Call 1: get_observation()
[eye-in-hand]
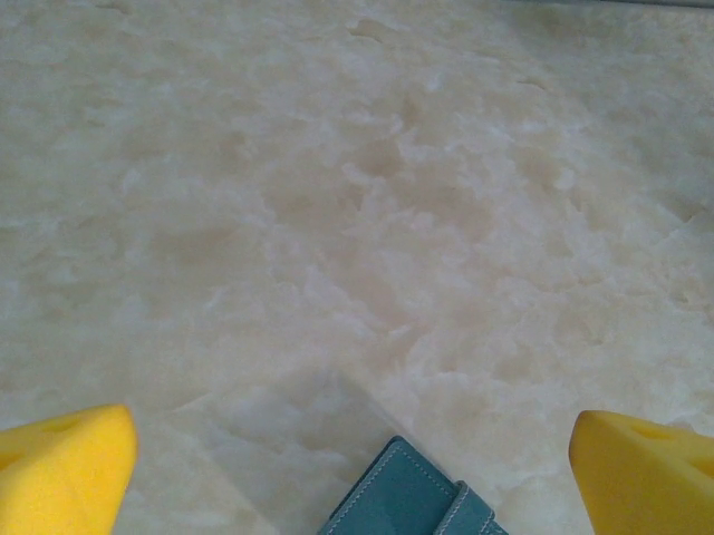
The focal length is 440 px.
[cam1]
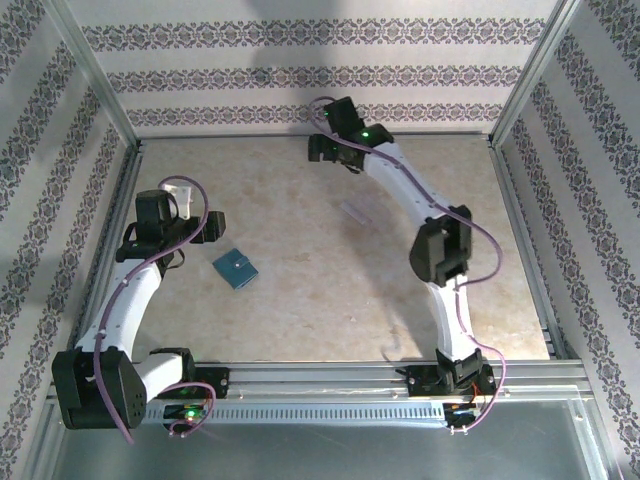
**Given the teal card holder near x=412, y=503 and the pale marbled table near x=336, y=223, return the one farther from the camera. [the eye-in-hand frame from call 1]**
pale marbled table

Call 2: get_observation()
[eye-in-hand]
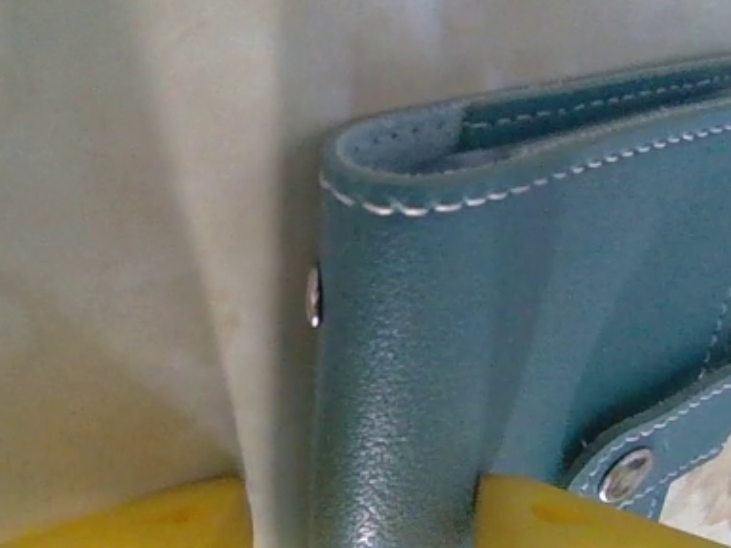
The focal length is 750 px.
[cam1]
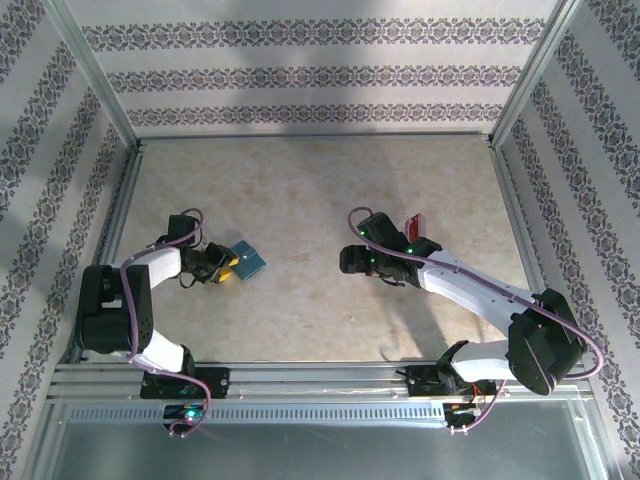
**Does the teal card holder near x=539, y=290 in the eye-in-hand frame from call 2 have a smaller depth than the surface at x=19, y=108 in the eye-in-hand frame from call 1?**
Yes

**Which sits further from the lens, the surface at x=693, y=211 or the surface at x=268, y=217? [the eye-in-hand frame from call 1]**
surface at x=693, y=211

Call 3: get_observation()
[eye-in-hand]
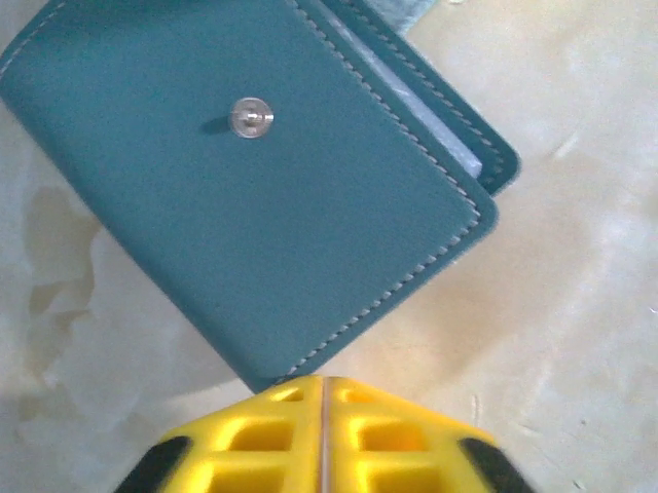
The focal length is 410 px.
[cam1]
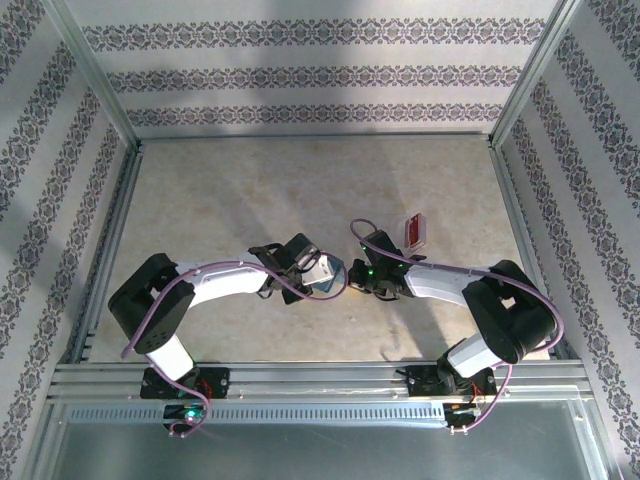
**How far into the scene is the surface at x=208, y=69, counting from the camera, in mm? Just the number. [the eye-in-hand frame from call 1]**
348

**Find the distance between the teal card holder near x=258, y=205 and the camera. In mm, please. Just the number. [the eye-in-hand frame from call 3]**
90

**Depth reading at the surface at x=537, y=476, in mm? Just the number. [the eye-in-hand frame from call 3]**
102

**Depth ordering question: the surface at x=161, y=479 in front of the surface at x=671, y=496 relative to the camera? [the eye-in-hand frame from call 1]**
No

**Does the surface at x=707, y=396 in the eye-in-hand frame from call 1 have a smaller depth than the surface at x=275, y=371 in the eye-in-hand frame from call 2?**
No

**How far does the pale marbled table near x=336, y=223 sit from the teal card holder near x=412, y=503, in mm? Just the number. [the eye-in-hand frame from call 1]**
179

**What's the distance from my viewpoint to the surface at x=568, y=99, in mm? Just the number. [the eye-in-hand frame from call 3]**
92

